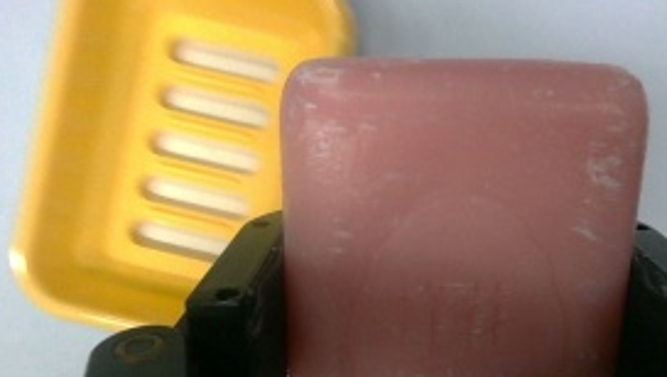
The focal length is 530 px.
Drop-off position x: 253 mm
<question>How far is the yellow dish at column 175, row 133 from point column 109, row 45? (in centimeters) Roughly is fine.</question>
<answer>4 centimetres</answer>
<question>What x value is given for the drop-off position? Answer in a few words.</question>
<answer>253 mm</answer>
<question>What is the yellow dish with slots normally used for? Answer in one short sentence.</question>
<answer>It is normally used to hold a bar of soap and let water drain away.</answer>
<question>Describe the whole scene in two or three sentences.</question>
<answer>A pink block with rounded corners and some pale scuffs is held between black gripper fingers, close to the camera. Behind it to the left, a yellow dish with a row of slots rests on a pale surface.</answer>
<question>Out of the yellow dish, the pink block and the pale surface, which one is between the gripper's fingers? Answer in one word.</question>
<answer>Block</answer>
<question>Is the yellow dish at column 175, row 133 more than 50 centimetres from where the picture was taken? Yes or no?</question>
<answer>No</answer>
